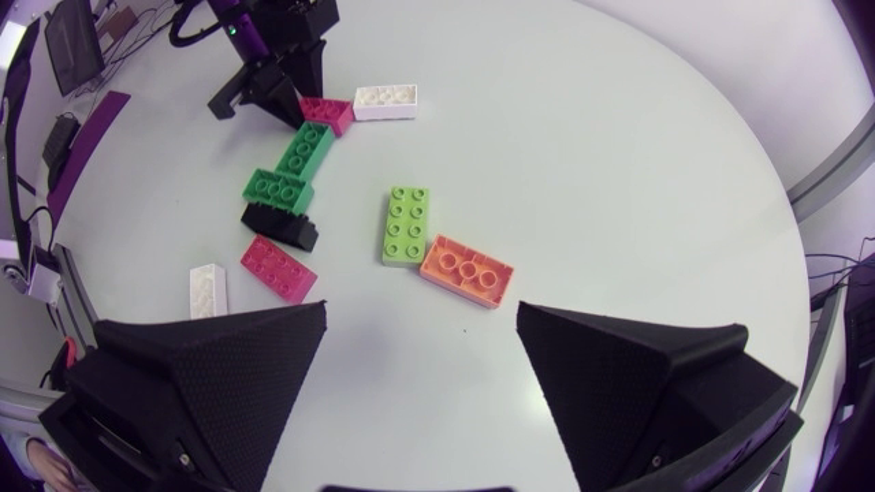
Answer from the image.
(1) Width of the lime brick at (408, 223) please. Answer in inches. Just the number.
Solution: 1.2
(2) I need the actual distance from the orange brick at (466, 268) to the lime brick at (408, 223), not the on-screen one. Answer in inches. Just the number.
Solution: 2.2
